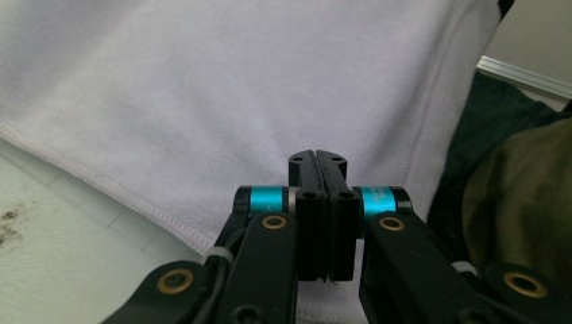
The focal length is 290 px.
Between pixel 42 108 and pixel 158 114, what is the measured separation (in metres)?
0.076

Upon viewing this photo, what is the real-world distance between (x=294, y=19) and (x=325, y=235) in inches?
6.70

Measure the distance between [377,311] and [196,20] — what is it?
8.35 inches

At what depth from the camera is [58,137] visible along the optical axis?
175 millimetres

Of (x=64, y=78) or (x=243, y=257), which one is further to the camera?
(x=64, y=78)

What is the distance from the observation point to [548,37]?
1.081 meters

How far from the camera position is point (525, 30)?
1087mm

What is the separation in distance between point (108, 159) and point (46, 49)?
3.81 inches

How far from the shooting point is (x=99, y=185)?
15.7 centimetres

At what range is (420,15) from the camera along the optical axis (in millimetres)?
198

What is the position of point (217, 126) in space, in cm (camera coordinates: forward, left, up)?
(17.7, 4.1, 2.2)

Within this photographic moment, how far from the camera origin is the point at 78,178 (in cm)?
16.5

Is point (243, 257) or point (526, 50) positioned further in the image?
point (526, 50)

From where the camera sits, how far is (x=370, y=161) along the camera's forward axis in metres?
0.167

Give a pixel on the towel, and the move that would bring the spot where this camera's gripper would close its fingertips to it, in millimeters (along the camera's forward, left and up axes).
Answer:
(203,87), offset (75, 63, 56)

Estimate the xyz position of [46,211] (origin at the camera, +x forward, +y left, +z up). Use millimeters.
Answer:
(154, 127, -26)

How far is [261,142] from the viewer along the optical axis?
0.173m

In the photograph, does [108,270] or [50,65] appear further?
[50,65]
